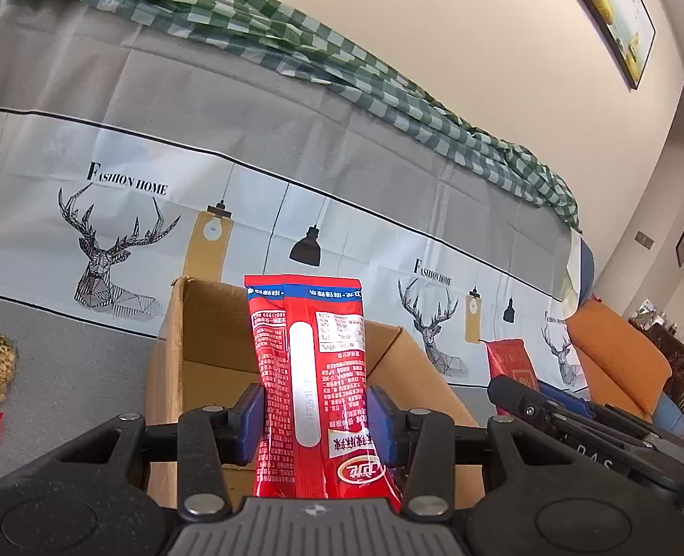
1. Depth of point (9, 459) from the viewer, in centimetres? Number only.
19.0
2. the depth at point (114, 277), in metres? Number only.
0.462
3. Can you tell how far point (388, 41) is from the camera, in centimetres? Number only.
73.3
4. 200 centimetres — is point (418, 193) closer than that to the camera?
Yep.
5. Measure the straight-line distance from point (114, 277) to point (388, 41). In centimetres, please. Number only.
72.6
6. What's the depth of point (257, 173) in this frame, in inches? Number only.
22.7
